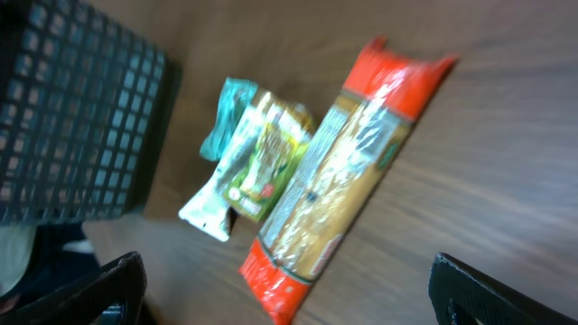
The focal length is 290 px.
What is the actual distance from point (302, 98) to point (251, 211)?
0.154 m

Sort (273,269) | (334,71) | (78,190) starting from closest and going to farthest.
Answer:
1. (273,269)
2. (334,71)
3. (78,190)

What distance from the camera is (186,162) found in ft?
1.711

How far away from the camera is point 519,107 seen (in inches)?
8.79

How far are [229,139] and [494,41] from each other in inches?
11.94

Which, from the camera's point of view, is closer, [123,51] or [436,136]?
[436,136]

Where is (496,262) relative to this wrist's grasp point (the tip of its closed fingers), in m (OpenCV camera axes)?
(0.154, 0.040, 0.118)

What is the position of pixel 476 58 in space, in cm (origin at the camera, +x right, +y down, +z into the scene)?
(16.4, -8.9, 25.0)

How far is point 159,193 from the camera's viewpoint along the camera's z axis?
1.842 feet

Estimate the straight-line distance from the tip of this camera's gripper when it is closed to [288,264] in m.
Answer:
0.210

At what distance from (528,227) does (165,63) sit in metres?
0.593

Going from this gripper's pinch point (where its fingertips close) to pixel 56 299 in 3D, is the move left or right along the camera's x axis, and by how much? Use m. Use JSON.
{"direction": "left", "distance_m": 0.050}

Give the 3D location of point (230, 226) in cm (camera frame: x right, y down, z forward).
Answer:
(-7.8, 9.1, 41.0)

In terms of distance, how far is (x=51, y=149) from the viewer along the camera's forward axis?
17.65 inches

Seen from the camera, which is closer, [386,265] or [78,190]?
[386,265]

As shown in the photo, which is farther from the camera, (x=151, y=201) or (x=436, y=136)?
(x=151, y=201)

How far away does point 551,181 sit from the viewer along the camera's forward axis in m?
0.203

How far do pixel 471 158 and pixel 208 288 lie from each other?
365 mm

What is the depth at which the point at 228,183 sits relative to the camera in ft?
1.156

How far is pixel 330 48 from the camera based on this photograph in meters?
0.359

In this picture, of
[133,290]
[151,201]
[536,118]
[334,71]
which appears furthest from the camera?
[151,201]

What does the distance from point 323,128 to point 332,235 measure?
0.105 meters

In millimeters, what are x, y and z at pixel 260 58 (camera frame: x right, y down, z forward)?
(-39, -156, 444)

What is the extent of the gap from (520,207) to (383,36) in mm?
207

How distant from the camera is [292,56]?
0.400 m

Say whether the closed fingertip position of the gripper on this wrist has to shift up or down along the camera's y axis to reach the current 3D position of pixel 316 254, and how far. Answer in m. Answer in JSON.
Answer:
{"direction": "down", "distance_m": 0.056}

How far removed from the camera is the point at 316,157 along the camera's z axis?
29.2 centimetres
